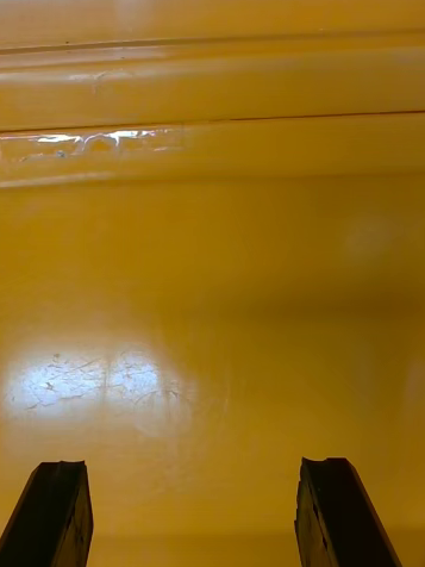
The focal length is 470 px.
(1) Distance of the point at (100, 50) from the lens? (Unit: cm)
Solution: 16.3 centimeters
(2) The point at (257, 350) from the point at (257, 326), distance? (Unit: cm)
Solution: 1.3 centimeters
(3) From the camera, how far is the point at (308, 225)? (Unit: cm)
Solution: 19.7 centimeters
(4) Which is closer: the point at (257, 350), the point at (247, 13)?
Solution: The point at (247, 13)
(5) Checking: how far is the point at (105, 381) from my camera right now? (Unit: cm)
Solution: 23.2 centimeters
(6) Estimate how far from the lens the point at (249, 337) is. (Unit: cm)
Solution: 22.1 centimeters
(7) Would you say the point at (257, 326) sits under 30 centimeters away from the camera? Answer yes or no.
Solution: Yes
